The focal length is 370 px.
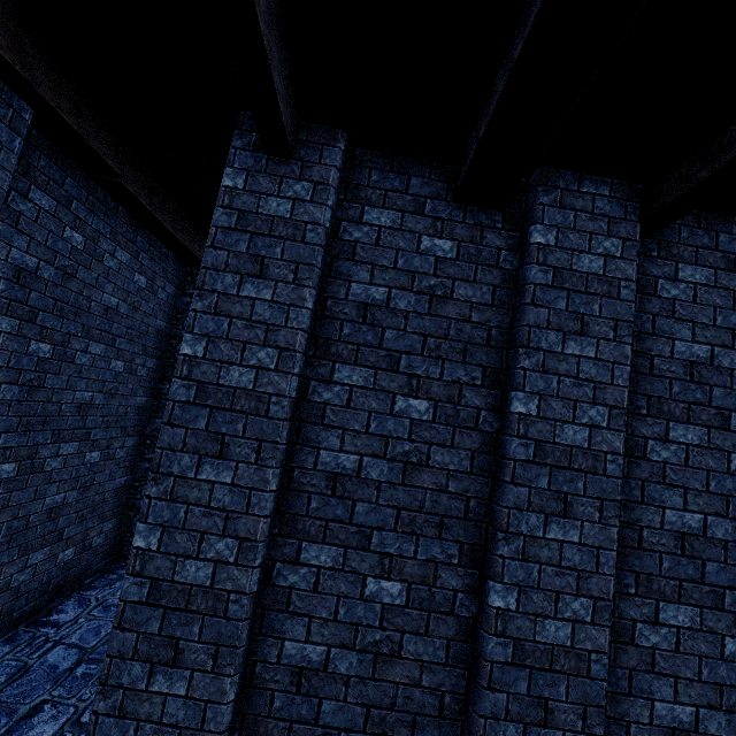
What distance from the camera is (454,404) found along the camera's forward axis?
3213 millimetres

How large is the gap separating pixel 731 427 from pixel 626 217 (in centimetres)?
209

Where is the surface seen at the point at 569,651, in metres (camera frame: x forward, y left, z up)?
(2.79, -1.53, -2.15)

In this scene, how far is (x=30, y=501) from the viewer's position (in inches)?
191

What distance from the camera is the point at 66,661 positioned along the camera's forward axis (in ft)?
14.7

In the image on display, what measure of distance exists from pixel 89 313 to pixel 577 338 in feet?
20.4

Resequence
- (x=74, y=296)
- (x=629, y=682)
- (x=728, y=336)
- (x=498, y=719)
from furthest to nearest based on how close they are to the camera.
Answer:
(x=74, y=296) → (x=728, y=336) → (x=629, y=682) → (x=498, y=719)

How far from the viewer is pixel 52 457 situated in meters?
5.09

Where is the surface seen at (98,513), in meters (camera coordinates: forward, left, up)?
(6.28, 4.60, -2.48)

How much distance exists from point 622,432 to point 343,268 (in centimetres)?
275

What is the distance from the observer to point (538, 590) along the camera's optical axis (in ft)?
9.33

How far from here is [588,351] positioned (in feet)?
10.2

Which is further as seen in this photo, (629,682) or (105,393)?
(105,393)

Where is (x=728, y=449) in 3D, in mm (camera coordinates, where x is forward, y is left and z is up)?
(3252, -3186, -716)

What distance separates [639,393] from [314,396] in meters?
2.89

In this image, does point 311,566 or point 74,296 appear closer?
point 311,566

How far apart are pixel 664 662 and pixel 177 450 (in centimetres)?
428

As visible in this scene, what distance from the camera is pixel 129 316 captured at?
20.3ft

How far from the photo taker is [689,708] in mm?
2957

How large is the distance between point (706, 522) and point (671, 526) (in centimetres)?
32

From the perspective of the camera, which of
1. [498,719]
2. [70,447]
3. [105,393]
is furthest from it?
[105,393]

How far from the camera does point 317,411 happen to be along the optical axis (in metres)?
3.16
